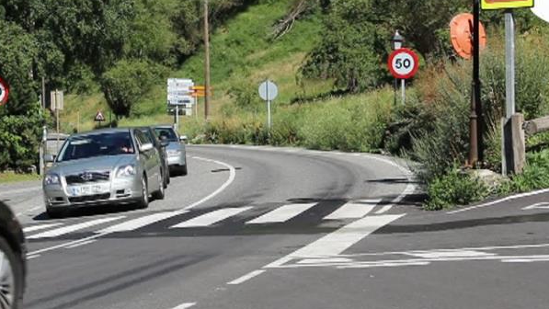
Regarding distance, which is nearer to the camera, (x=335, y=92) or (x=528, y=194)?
(x=528, y=194)

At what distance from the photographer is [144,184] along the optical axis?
2034cm

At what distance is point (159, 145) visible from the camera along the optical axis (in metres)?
24.4

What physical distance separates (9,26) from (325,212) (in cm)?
2971

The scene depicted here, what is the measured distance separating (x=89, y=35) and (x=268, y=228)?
118 ft

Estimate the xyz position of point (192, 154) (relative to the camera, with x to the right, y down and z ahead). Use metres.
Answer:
(-3.47, 0.02, 44.02)

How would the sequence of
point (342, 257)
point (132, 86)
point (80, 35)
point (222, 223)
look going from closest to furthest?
point (342, 257) → point (222, 223) → point (80, 35) → point (132, 86)

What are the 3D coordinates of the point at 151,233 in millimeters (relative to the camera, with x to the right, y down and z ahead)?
(-1882, 1201, 15852)

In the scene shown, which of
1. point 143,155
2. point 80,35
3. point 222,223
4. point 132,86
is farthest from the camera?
point 132,86

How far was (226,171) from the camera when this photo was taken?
3121 cm

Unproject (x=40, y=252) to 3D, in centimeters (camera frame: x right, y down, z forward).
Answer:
(-315, 132, 1393)

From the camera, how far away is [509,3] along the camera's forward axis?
710 inches

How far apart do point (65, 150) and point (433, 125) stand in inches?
325

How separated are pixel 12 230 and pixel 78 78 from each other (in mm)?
50697

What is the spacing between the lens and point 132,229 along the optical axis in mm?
16573

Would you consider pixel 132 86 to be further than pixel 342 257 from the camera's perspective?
Yes

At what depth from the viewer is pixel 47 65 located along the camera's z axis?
1885 inches

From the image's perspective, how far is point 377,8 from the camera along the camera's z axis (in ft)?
184

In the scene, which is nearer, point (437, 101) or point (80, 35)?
point (437, 101)

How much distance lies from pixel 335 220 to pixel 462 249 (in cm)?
442

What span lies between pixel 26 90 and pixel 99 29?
548 inches

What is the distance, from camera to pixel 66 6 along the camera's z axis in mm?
47668

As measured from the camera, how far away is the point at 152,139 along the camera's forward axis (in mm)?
23567
